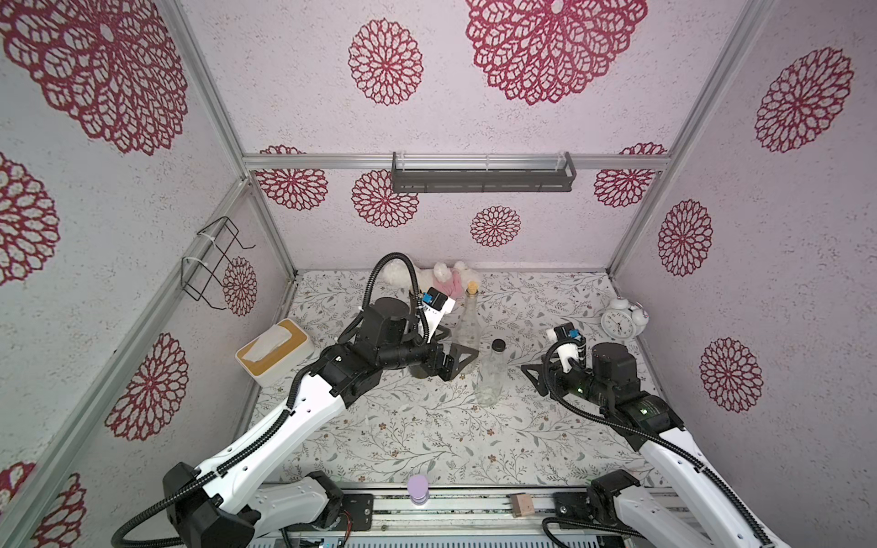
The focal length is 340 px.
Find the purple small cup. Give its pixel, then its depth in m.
(418, 485), 0.706 m
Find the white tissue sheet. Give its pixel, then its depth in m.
(272, 337), 0.989 m
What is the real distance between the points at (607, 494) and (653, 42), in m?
0.963
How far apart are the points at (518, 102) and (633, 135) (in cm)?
33.5
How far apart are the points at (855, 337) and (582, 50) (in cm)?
74.8
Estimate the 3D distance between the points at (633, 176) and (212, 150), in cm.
115.5
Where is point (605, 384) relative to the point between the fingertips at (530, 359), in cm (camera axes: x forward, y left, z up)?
-18.3, -7.8, -1.2
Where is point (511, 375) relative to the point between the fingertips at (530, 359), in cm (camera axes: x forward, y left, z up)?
20.9, -0.4, -7.9
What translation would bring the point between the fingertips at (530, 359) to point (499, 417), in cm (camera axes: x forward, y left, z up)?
13.7, 4.3, -17.5
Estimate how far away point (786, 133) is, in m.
0.658
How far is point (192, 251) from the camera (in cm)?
76.1
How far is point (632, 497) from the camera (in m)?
0.628
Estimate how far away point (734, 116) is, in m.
0.770
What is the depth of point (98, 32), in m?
0.561
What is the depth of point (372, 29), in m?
0.732
